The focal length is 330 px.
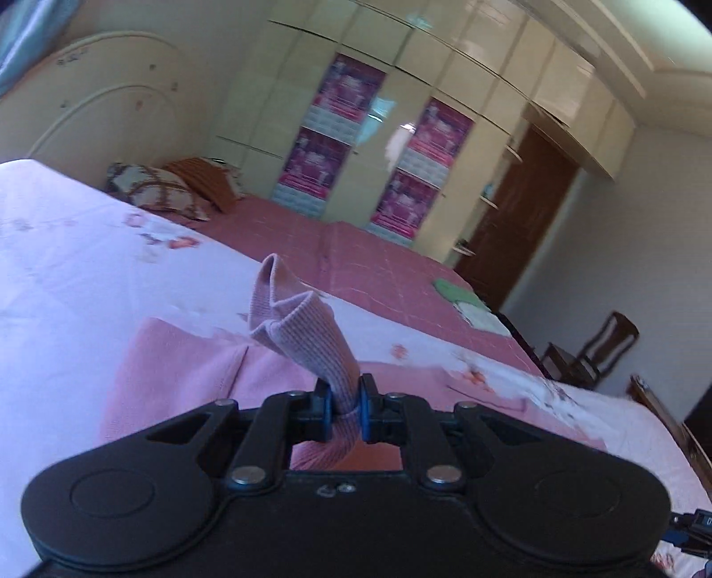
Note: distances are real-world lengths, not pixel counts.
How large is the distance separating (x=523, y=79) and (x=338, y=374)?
295.9 centimetres

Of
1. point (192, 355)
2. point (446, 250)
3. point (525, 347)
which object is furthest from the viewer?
point (525, 347)

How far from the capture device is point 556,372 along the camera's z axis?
7.714ft

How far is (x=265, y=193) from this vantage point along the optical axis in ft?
7.67

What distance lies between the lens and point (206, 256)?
0.41m

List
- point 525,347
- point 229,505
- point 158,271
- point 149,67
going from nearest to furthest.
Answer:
point 229,505
point 158,271
point 149,67
point 525,347

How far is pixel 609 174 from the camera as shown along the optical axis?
2.38 meters

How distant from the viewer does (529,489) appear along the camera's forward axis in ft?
0.17

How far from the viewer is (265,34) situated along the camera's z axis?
172.6cm

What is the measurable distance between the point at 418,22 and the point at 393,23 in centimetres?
18.6

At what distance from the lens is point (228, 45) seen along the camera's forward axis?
4.711 feet

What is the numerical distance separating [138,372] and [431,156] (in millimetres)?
2523

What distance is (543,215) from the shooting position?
3068 mm

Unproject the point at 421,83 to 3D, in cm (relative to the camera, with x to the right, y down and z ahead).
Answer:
(52.9, -161.0, 201.2)

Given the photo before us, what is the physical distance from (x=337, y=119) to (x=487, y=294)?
2438 millimetres

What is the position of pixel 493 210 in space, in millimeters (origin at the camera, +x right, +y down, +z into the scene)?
(1439, -926, 3002)

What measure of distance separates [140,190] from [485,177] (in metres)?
2.44

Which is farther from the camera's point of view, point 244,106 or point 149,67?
point 244,106

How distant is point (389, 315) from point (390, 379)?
0.78 metres

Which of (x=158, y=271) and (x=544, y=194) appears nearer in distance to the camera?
(x=158, y=271)

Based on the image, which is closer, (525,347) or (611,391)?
(611,391)

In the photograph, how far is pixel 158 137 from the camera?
1.25m

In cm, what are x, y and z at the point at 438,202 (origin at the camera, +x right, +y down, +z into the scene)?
(71.6, -79.8, 250.3)
